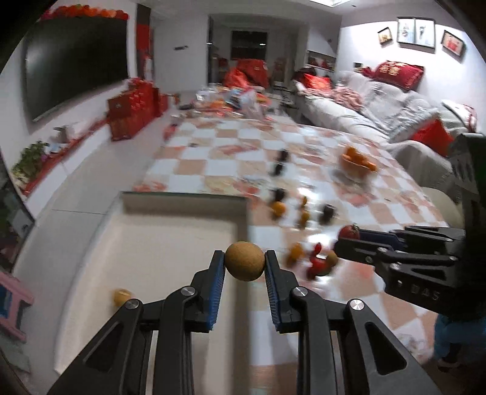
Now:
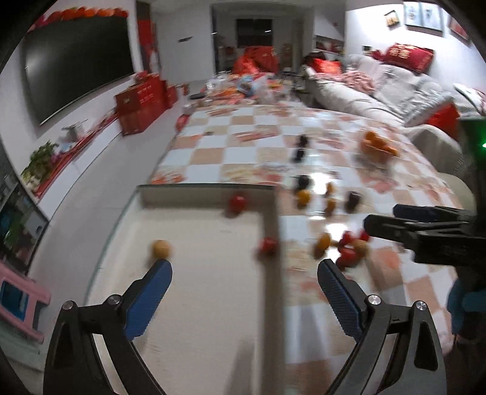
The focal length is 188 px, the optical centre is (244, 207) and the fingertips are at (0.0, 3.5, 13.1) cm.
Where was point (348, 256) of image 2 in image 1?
[320, 265]
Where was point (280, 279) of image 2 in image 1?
[248, 284]
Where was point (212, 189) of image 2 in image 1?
[190, 198]
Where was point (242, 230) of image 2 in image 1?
[217, 238]
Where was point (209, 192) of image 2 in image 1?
[186, 201]
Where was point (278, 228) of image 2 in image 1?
[249, 238]
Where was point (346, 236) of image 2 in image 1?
[318, 247]
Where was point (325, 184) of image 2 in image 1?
[301, 197]
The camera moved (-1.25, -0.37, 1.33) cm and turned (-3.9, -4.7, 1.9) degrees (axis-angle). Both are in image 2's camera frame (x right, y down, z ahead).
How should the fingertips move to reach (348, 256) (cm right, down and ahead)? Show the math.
Match in image 1: (320, 265)
Lens distortion: too large to triangulate
Estimated depth ≈ 18.9 cm
Right of the camera ≈ 12.1 cm
Down from the camera ≈ 5.6 cm
Offset = (right, down, depth) − fingertips = (12.1, 5.6, 18.9) − (0.0, 3.5, 13.1) = (12.1, 2.1, 5.8) cm
Between the fingers? no
